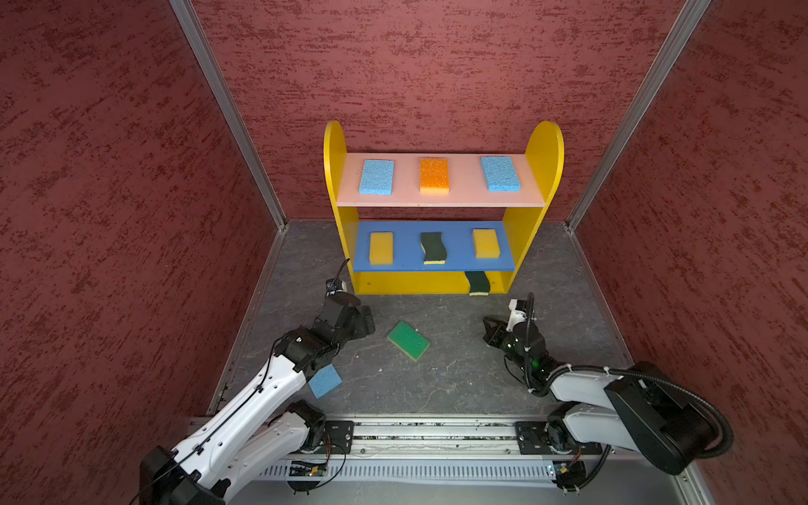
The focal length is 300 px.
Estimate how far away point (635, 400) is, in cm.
45.3
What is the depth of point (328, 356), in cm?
55.6
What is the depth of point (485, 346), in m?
0.915
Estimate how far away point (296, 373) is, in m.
0.501
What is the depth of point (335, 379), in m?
0.842
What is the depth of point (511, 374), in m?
0.780
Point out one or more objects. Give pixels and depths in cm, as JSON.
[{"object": "blue sponge on shelf", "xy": [500, 174], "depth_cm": 75.8}, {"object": "green scourer yellow sponge", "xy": [407, 338], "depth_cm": 90.8}, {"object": "yellow foam sponge front", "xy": [487, 245], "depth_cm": 93.8}, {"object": "orange scourer yellow sponge", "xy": [434, 171], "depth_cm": 75.3}]
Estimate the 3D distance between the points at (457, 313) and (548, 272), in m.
0.377
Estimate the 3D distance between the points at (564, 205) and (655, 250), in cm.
40.8
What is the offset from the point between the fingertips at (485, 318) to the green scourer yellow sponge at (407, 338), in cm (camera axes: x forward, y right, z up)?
0.3, -23.0, -6.2
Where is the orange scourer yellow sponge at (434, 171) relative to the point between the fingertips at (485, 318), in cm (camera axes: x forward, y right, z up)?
-15.2, -16.2, 39.7
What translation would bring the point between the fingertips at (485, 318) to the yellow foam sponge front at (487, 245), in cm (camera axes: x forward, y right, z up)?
3.3, 1.3, 21.6
